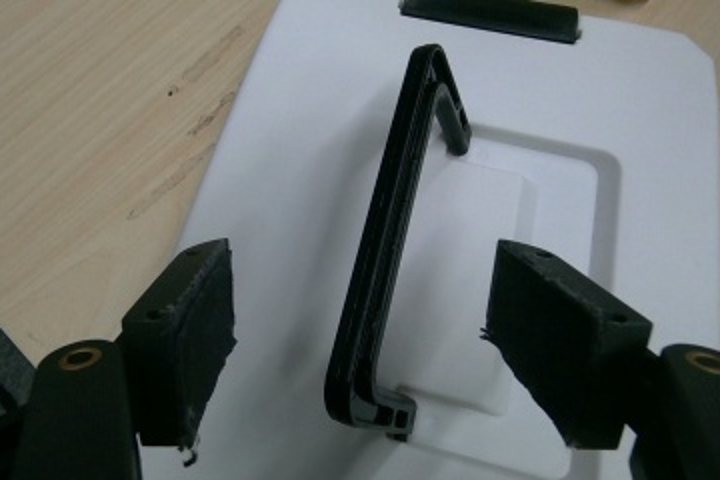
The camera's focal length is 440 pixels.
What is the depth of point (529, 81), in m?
0.17
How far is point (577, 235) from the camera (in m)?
0.15
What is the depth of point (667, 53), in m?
0.17
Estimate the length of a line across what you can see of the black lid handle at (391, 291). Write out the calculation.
Actual size: about 10.4 cm
Opposite edges: (364, 427), (440, 47)
Size in the image = sqrt((440 - 364)^2 + (427 - 47)^2) = 388 px
